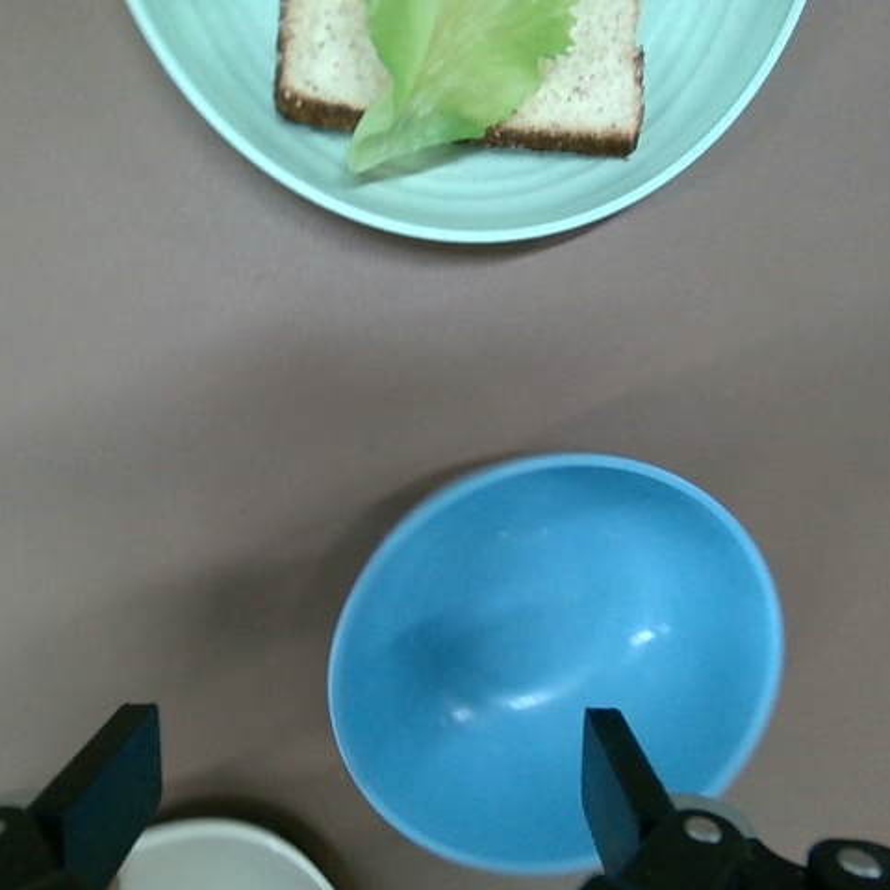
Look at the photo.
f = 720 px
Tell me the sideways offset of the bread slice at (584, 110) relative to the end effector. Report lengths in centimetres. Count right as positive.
5.8
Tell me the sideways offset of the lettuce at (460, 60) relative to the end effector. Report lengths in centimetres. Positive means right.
2.1
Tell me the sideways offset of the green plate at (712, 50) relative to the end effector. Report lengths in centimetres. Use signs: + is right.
9.8
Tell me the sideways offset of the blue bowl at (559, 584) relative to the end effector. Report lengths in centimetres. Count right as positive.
5.8
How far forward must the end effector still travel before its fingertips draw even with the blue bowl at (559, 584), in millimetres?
84
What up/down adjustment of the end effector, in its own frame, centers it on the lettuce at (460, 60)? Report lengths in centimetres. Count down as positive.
-16.4
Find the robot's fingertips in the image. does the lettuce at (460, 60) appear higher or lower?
higher
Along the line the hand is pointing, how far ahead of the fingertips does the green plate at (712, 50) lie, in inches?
2.5
